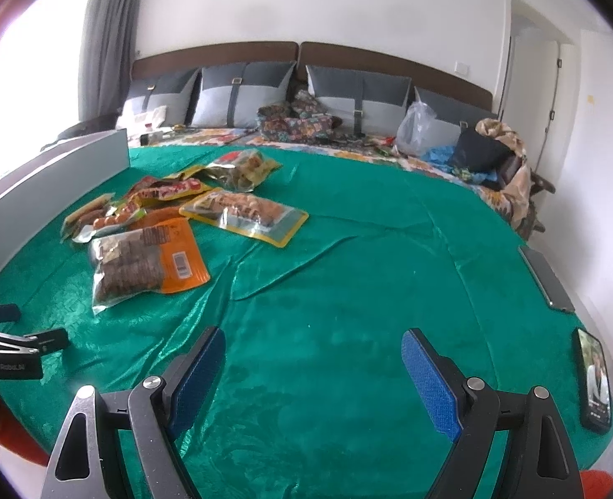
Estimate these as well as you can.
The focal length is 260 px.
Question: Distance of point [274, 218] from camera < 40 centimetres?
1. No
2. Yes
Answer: 2. Yes

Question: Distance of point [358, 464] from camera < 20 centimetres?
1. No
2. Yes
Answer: 2. Yes

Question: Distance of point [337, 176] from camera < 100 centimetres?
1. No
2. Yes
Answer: 2. Yes

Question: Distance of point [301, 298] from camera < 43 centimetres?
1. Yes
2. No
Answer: 1. Yes

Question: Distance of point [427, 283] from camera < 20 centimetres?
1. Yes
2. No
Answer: 2. No

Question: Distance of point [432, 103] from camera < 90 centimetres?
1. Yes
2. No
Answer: 2. No

